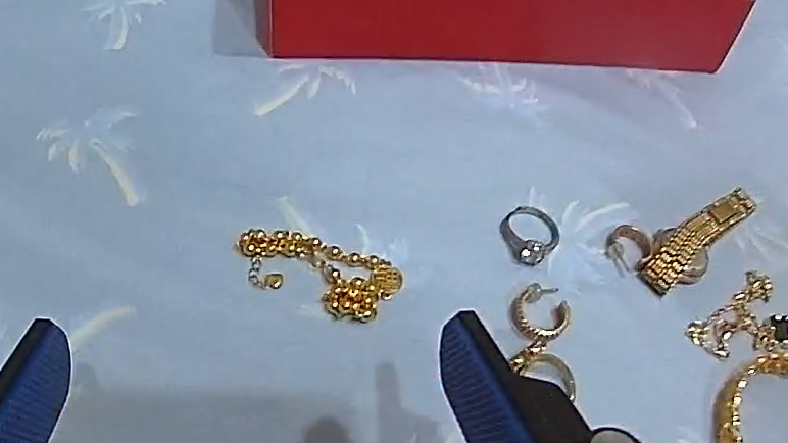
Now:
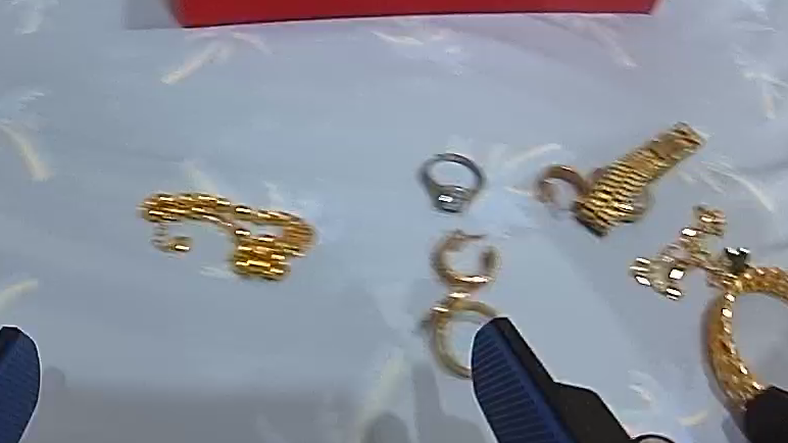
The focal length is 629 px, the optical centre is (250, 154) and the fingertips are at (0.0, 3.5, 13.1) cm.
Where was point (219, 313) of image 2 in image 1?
[312, 353]
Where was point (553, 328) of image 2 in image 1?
[611, 381]
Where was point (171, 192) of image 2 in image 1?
[265, 228]
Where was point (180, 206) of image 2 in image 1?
[273, 243]
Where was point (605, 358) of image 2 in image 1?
[657, 414]
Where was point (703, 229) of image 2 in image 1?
[752, 294]
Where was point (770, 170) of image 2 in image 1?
out of view
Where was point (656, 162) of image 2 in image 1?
[714, 226]
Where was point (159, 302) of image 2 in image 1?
[254, 338]
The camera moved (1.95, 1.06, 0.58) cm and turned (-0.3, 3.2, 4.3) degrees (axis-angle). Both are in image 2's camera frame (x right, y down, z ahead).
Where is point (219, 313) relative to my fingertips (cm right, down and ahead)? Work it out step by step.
Same point in image 1: (312, 353)
Lens distortion: small
Corrected for the turn = (312, 353) rotated by (0.3, -3.2, -4.3) degrees = (291, 345)
Shift in x = 291 - 219 = 72 px
Pixels from centre = 291 - 250 = 41 px
Depth = (focal length * move right - pixels from centre * move ahead) / shift = (629 * 1.95 - 41 * 0.58) / 72 = (1226.55 - 23.78) / 72 = 1202.77 / 72 = 16.7 cm
Right of the camera ~ -0.8 cm
Down from the camera ~ 4.4 cm
Offset = (right, down, depth) - fingertips = (-0.8, 4.4, 16.7) - (0.0, 3.5, 13.1) = (-0.8, 0.9, 3.6) cm
Between the fingers? no
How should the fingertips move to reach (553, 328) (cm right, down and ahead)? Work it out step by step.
Same point in image 1: (611, 381)
Lens distortion: too large to triangulate
Depth ~ 15.2 cm
Right of the camera ~ 8.2 cm
Down from the camera ~ 4.7 cm
Offset = (right, down, depth) - fingertips = (8.2, 4.7, 15.2) - (0.0, 3.5, 13.1) = (8.2, 1.2, 2.1) cm
Between the fingers? no
